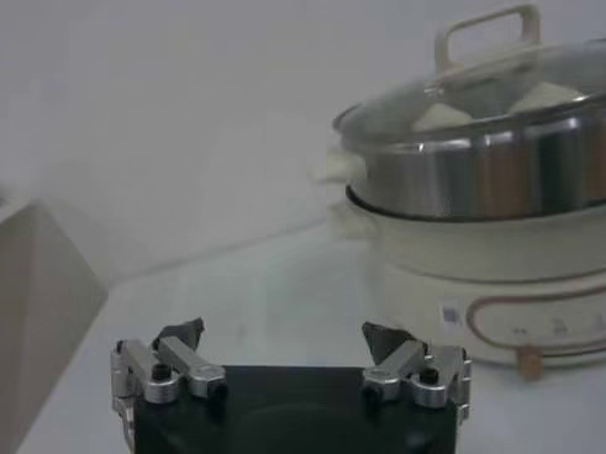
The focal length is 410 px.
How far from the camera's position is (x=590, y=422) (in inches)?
12.48

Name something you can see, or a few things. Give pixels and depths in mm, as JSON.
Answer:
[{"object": "steamer", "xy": [514, 174], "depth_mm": 293}]

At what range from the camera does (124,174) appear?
2.238 ft

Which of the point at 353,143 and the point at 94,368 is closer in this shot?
the point at 353,143

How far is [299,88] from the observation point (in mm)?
672

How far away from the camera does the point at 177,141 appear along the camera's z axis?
67.5cm

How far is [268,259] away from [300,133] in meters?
0.221

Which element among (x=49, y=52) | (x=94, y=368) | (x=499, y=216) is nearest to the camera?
(x=499, y=216)

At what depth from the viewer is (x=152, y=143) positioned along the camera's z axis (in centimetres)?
67.1

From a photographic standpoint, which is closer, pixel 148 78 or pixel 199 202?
pixel 148 78

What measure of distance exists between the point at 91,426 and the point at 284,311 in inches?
10.01

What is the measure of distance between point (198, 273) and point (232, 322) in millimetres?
184

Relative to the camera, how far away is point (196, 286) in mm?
644

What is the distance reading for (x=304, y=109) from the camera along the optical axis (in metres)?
0.685

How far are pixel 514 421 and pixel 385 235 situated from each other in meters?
0.177

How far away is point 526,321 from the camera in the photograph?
0.335 meters

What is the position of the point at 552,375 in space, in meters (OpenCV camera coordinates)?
(0.208, 0.124, 0.355)

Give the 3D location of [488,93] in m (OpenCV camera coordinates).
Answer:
(0.158, -0.115, 0.362)
